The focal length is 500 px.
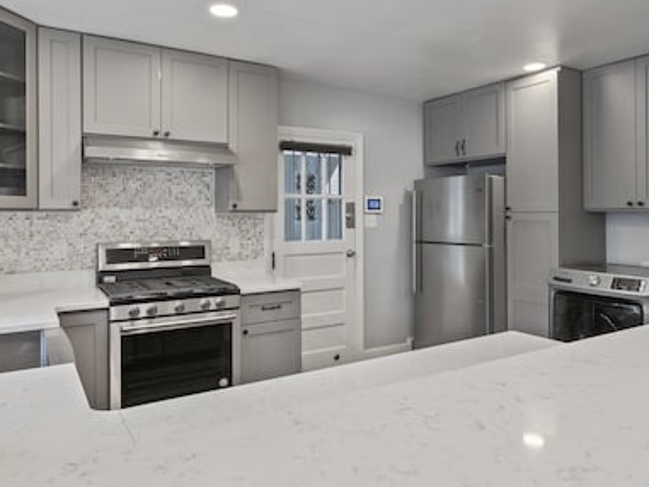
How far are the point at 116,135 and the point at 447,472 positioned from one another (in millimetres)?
2852

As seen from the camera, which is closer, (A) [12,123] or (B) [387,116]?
(A) [12,123]

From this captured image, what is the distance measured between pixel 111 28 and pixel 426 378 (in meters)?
2.68

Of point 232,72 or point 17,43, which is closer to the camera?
point 17,43

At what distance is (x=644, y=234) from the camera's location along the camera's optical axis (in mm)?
3457

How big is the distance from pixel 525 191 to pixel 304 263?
170 cm

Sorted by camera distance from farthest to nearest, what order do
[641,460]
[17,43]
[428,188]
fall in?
[428,188], [17,43], [641,460]

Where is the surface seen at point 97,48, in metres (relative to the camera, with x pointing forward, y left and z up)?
(2.77, 1.29, 1.11)

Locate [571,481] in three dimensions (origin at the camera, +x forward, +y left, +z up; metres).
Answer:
(0.47, -0.22, -0.21)

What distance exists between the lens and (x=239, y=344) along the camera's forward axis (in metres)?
3.01

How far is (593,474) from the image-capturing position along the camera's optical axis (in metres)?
0.48

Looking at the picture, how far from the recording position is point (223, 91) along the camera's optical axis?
3.19m

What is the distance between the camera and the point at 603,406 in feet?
2.16

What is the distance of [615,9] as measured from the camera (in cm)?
240

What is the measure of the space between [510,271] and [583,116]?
1184 mm

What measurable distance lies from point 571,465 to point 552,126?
10.7 ft

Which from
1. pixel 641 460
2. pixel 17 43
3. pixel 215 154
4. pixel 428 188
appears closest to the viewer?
pixel 641 460

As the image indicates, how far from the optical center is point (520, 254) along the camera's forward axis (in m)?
3.58

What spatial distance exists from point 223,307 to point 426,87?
2.36 m

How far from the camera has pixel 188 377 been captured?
284cm

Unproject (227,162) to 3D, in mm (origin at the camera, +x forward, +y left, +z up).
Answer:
(3117, 609, 514)

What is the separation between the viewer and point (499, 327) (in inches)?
146

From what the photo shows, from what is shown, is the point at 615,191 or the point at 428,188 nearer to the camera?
the point at 615,191
